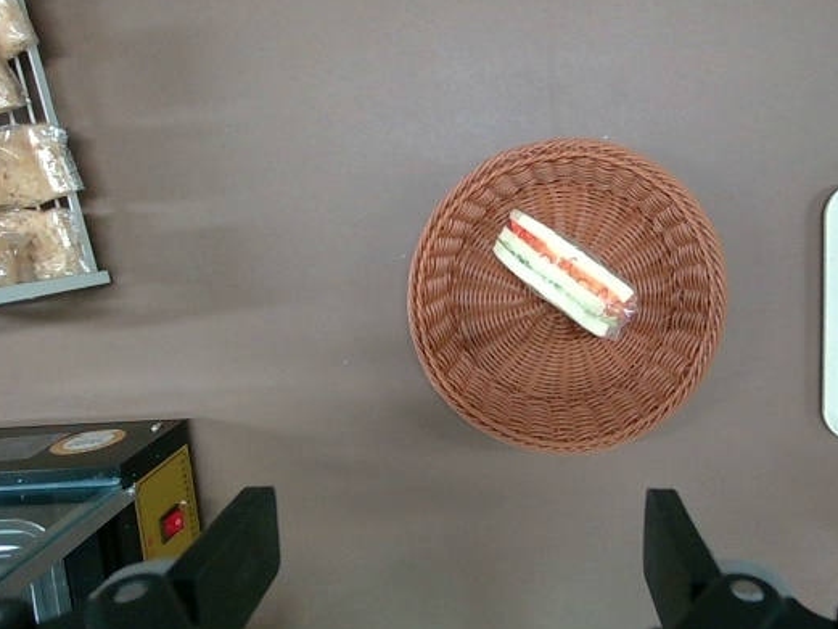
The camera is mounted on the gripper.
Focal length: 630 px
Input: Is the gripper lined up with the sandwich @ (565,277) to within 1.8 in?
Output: no
